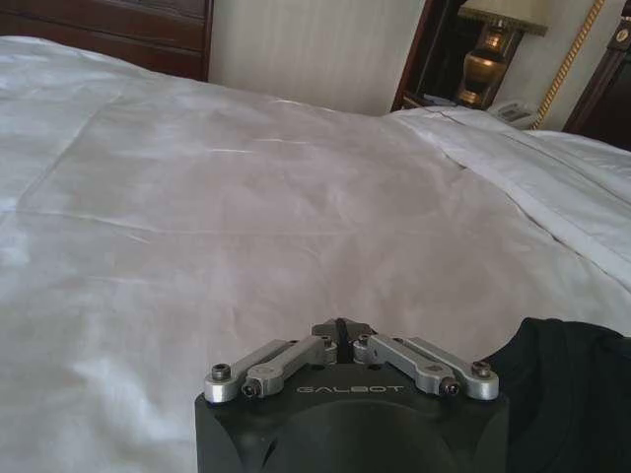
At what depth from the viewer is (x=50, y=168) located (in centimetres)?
48.0

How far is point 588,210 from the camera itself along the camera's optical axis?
2.400ft

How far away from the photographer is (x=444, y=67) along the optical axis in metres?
3.03

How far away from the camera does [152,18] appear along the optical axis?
2196 mm

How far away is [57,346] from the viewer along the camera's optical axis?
28.4 centimetres

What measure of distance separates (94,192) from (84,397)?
0.940 ft

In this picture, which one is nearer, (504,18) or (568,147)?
(568,147)

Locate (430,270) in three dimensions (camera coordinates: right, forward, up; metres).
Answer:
(0.146, 0.501, -0.037)

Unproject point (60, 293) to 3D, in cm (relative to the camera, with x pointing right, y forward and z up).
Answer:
(-21.6, 32.5, -4.3)

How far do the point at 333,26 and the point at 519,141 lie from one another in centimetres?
231.5

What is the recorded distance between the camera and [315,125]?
1.01 m

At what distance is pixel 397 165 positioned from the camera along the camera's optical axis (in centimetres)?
84.8

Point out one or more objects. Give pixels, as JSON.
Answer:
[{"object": "closed point", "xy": [340, 330]}]

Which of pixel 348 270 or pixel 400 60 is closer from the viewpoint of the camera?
pixel 348 270

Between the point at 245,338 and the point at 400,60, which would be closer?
the point at 245,338

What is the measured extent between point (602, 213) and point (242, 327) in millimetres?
716

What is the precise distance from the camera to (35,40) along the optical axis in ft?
3.20

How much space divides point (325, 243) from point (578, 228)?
1.684 ft
